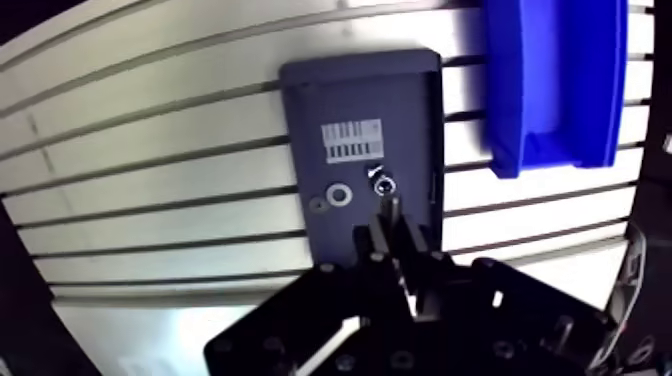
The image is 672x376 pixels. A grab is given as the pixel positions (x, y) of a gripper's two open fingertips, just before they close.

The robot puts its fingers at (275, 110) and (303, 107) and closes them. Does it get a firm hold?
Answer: Yes

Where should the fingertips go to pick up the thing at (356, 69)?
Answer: [[360, 29], [371, 96]]

